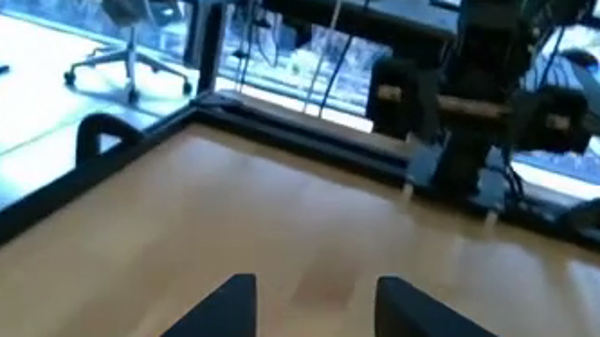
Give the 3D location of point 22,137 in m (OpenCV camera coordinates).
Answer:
(-1.230, -0.136, 2.508)

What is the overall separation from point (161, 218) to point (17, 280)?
161 mm

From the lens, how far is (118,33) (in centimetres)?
358.5

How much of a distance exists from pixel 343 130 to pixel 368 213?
243 millimetres

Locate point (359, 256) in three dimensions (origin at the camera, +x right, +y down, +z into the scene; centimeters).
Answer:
(5.9, 9.0, 59.7)

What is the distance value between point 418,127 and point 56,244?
1.119ft

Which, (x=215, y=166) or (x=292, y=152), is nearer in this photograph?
(x=215, y=166)

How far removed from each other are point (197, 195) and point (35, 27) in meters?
3.70

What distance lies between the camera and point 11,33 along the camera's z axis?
3704 mm

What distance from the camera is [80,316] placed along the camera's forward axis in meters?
0.43

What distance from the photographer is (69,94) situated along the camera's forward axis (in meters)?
3.08

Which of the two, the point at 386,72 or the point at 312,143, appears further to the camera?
the point at 312,143

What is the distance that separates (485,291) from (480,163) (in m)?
0.20

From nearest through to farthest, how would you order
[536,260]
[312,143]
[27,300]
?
[27,300] → [536,260] → [312,143]

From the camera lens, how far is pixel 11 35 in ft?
12.04

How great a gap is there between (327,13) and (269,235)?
70.3cm

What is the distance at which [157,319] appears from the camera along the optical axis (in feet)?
1.46

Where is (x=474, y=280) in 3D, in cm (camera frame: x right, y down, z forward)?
(17.9, 11.5, 60.8)

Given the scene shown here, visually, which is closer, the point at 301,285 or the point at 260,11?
the point at 301,285

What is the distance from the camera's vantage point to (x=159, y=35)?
3519 millimetres

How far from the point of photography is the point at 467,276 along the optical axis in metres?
0.61

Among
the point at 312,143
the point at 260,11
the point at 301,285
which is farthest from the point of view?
the point at 260,11

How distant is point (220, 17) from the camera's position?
2442 mm
